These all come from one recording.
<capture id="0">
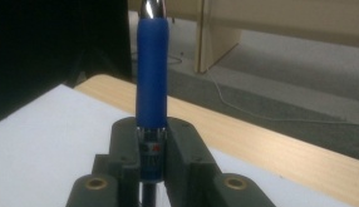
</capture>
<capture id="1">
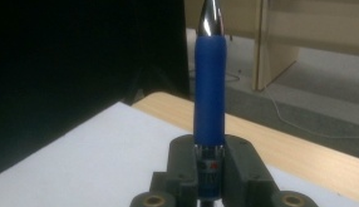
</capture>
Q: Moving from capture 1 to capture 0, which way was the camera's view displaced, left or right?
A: right
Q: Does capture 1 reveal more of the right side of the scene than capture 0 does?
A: no
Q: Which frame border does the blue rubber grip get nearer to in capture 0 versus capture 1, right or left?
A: left
